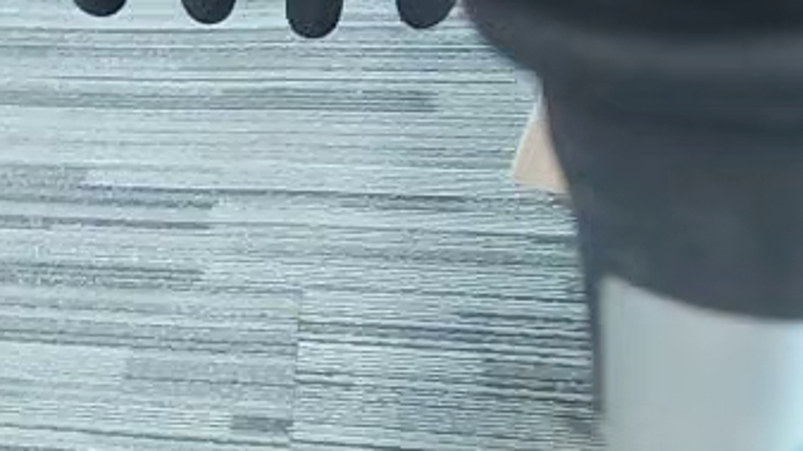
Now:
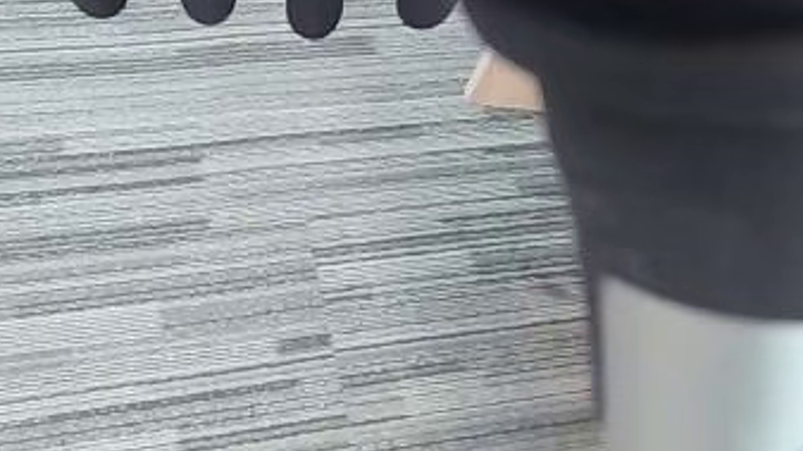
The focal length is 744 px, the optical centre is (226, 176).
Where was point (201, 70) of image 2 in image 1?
[240, 112]
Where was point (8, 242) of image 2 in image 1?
[10, 263]
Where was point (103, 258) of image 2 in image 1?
[89, 294]
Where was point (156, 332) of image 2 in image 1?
[115, 381]
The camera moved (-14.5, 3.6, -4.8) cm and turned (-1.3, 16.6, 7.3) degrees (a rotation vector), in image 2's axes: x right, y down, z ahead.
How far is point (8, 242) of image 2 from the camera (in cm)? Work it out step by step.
In image 1: (10, 263)
Lens distortion: small
Corrected for the turn = (10, 263) rotated by (1.3, -16.6, -7.3) degrees = (-237, 302)
Shift in x = -237 - 8 = -245 px
Pixels from centre = -237 - 226 = -463 px
Depth = (focal length * move right - pixels from centre * move ahead) / shift = (744 * (-14.5) - (-463) * (-4.8)) / (-245) = (-10788 - 2222.4) / (-245) = -13010.4 / (-245) = 53.1 cm
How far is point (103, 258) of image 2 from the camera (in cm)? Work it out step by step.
In image 1: (89, 294)
Lens distortion: small
Corrected for the turn = (89, 294) rotated by (1.3, -16.6, -7.3) degrees = (-134, 320)
Shift in x = -134 - 103 = -237 px
Pixels from centre = -134 - 226 = -360 px
Depth = (focal length * move right - pixels from centre * move ahead) / shift = (744 * (-14.5) - (-360) * (-4.8)) / (-237) = (-10788 - 1728) / (-237) = -12516 / (-237) = 52.8 cm
